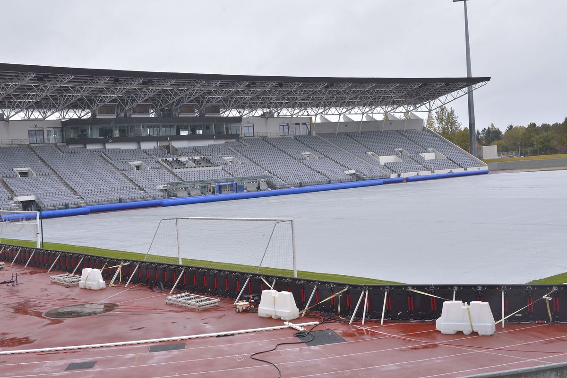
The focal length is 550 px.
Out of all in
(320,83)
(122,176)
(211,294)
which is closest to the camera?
(211,294)

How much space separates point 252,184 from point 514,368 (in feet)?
163

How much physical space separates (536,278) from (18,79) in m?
44.4

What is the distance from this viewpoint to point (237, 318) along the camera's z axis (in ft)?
37.6

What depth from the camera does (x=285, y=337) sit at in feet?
32.7

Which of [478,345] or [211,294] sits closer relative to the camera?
[478,345]

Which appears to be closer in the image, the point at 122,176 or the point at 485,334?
the point at 485,334

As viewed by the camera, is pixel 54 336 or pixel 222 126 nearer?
pixel 54 336

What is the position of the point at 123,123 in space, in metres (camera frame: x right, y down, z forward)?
(-17.54, -7.15, 59.81)

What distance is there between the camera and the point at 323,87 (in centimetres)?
6400

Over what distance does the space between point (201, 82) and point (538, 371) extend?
169 feet

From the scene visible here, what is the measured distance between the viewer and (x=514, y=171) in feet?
228

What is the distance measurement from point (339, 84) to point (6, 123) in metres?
36.0

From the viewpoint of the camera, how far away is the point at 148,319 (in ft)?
39.0

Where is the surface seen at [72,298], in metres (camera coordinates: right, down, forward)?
(-5.59, 2.89, 14.45)

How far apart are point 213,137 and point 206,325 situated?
56.3 meters

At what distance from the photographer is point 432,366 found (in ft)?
26.0

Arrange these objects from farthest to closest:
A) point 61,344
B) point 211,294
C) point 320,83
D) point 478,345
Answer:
point 320,83
point 211,294
point 61,344
point 478,345

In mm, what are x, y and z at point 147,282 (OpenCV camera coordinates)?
(-3839, 2644, 15414)

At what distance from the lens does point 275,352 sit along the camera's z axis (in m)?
9.08

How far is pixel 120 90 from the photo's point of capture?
54.0 metres

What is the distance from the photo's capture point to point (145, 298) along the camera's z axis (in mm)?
13969

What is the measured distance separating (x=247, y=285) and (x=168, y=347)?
3.55m
